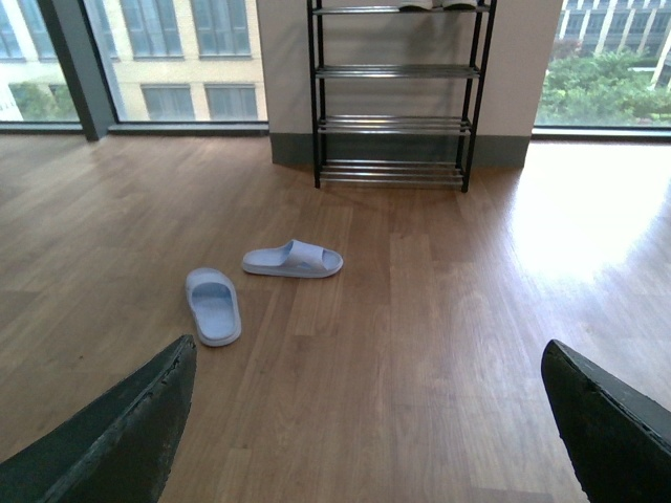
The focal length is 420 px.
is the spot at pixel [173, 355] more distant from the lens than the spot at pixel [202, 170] no
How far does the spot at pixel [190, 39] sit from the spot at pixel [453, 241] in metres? They're about 1.4 metres apart.
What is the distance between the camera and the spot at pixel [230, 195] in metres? That's 1.4 metres.
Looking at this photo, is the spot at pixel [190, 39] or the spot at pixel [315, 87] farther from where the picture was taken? The spot at pixel [190, 39] lies farther out.
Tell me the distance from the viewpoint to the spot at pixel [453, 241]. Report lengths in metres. Somewhere near 1.1 metres.
